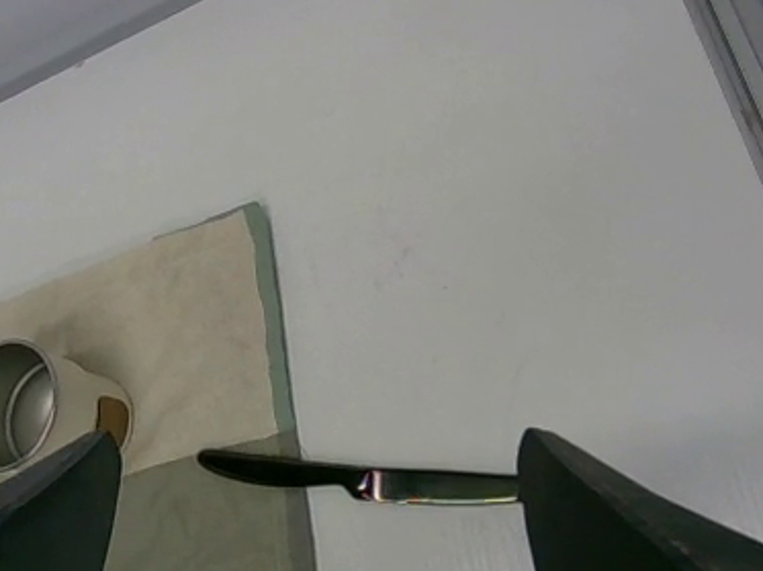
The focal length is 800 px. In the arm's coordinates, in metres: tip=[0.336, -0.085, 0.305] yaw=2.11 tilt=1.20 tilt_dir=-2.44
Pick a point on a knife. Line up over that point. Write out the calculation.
Knife: at (395, 486)
Going straight down, the gripper lands at: (537, 541)
Error right in the image: about -0.074 m
Error up in the image: about 0.032 m
Image right, in the arm's axes = (cos(yaw), sin(yaw)) = (cos(2.11), sin(2.11)) = (-0.513, 0.858)
Image up, in the arm's axes = (-sin(yaw), cos(yaw)) = (-0.858, -0.513)
Move = error right * image right + error up * image up = -0.074 * (-0.513, 0.858) + 0.032 * (-0.858, -0.513) = (0.011, -0.080) m
Goal = tip + move = (0.336, -0.085) + (0.011, -0.080) = (0.347, -0.165) m
Distance to move = sqrt(0.011^2 + (-0.080)^2) = 0.081 m
Lined up before moving (within 0.02 m)? 0.081 >= 0.02, so no
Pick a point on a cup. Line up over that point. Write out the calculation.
Cup: at (27, 400)
Going straight down, the gripper lands at: (537, 541)
Error right in the image: about -0.309 m
Error up in the image: about 0.094 m
Image right, in the arm's axes = (cos(yaw), sin(yaw)) = (cos(2.11), sin(2.11)) = (-0.513, 0.858)
Image up, in the arm's axes = (-sin(yaw), cos(yaw)) = (-0.858, -0.513)
Move = error right * image right + error up * image up = -0.309 * (-0.513, 0.858) + 0.094 * (-0.858, -0.513) = (0.078, -0.313) m
Goal = tip + move = (0.336, -0.085) + (0.078, -0.313) = (0.414, -0.398) m
Distance to move = sqrt(0.078^2 + (-0.313)^2) = 0.323 m
Lined up before moving (within 0.02 m)? 0.323 >= 0.02, so no
